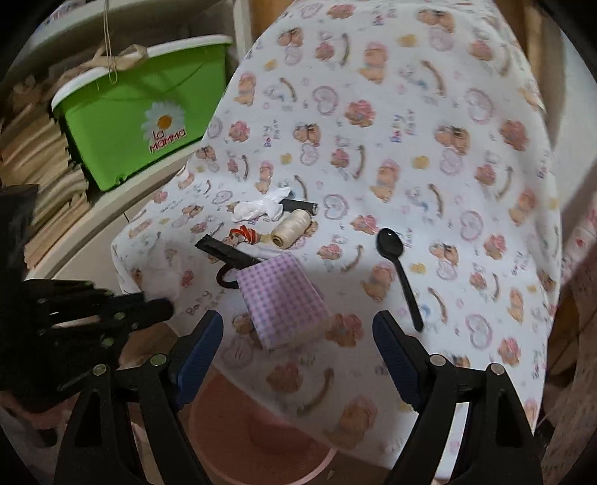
Question: Which is more close to camera, the bench @ <428, 156> or the lilac checked pouch @ <283, 302>?
Answer: lilac checked pouch

Question: Judging from the image, how far is the bench @ <428, 156> from the short black strip @ <299, 205>? Answer in centimetres. Roughly is fine. Just the number.
Answer: 16

Question: Say the depth of point <334, 206>. Answer in centimetres. Roughly is fine. Just the number.
Answer: 27

Question: Report the depth value at the daisy label @ <165, 122>. Answer in centimetres. Roughly is fine. Just the number.
Answer: 39

Question: Along the viewing direction, how far away is the short black strip @ <299, 205>? Answer in centimetres. Roughly is fine. Just the number.
Answer: 27

